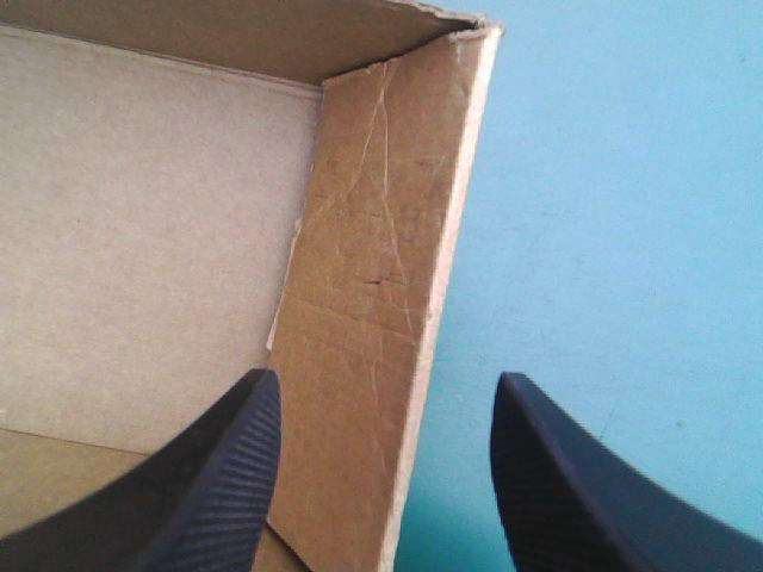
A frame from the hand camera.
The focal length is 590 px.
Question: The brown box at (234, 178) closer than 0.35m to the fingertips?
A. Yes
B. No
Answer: A. Yes

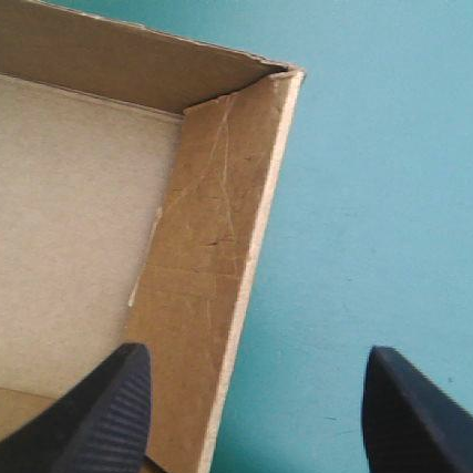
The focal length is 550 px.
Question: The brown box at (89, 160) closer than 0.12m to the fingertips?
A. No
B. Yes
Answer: A. No

